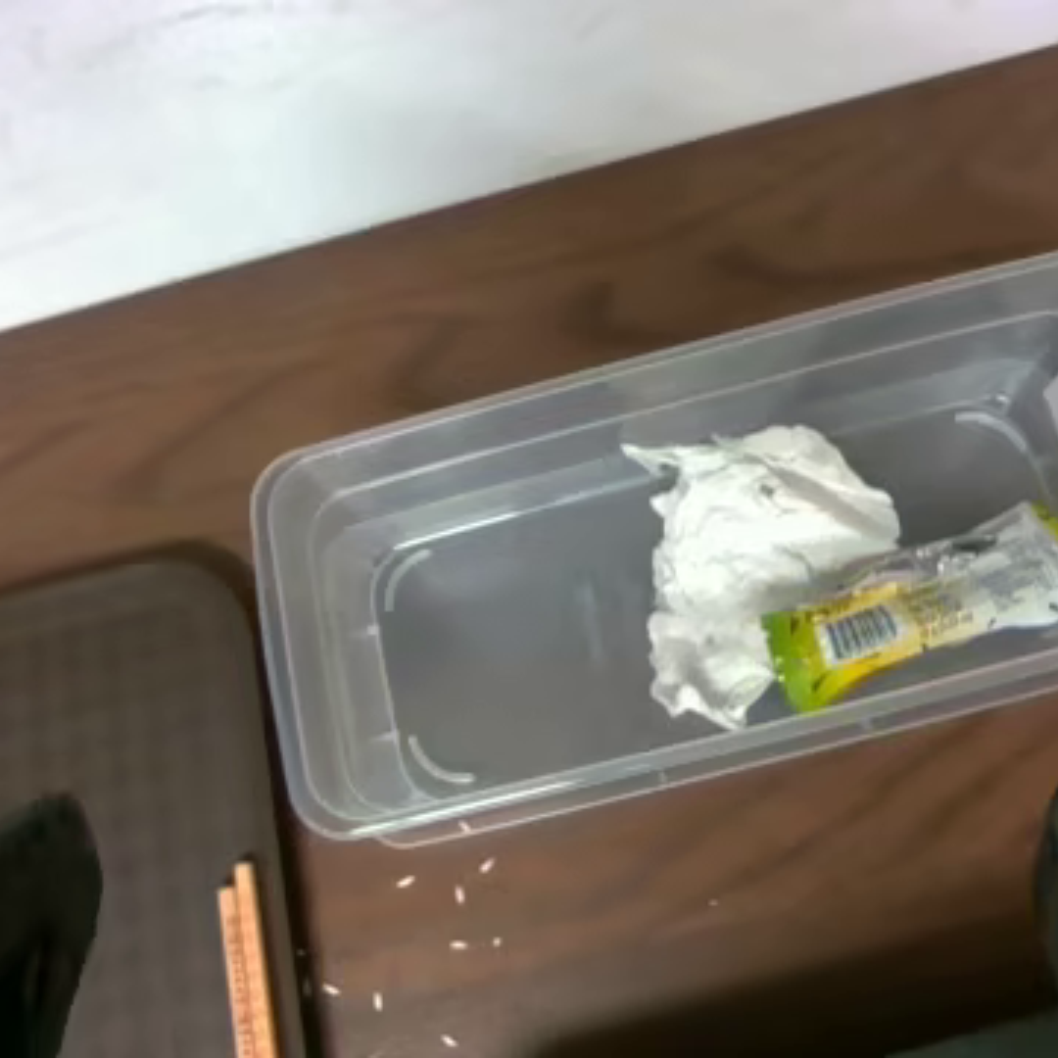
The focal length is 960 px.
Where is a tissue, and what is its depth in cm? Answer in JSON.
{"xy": [733, 559], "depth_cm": 38.2}
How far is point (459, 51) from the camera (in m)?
0.39
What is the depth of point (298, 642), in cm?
32.1
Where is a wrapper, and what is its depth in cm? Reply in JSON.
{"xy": [927, 601], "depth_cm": 35.9}
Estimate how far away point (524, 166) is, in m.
0.47
